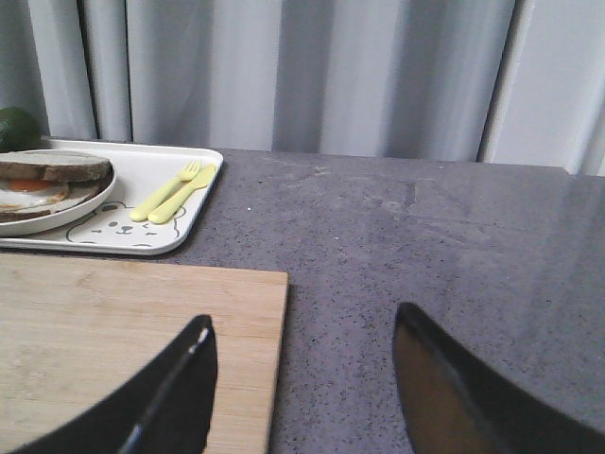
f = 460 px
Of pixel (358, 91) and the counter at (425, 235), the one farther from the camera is pixel (358, 91).
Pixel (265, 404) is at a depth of 12 inches.
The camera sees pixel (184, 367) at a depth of 3 inches.
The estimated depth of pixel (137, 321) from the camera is 14 inches.
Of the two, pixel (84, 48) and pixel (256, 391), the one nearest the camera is pixel (256, 391).
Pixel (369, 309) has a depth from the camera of 16 inches.
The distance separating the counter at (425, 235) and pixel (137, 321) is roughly 13 inches.
